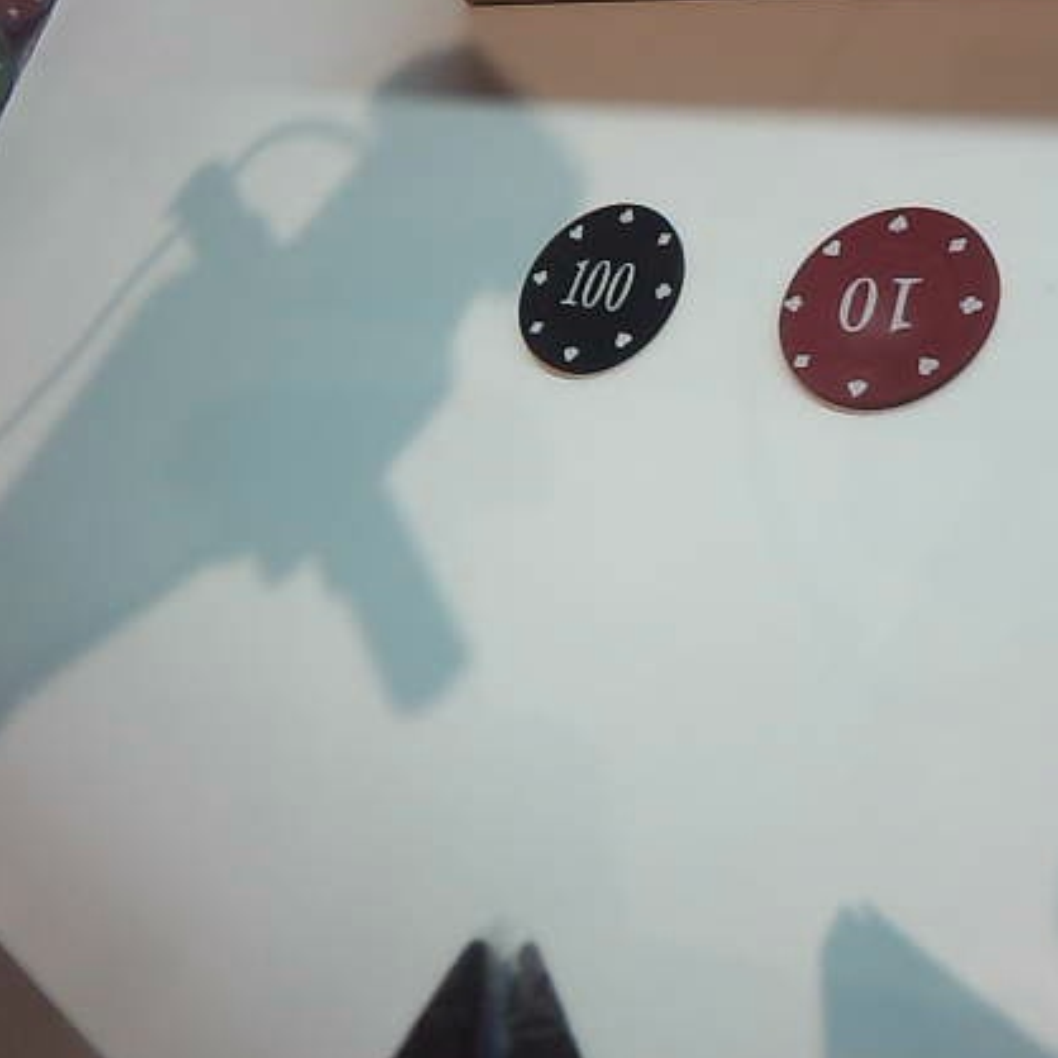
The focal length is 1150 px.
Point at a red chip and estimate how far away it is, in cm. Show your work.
Location: (889, 304)
Edge pixels: (796, 371), (983, 246)
Size in pixels = sqrt((983 - 796)^2 + (371 - 246)^2) = 225 px
Physical size ≈ 3.8 cm
Depth = focal length * physical size / size in pixels = 1150 * 3.8 / 225 = 19.4 cm
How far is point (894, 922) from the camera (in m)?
0.166
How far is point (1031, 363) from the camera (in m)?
0.186
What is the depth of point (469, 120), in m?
0.281
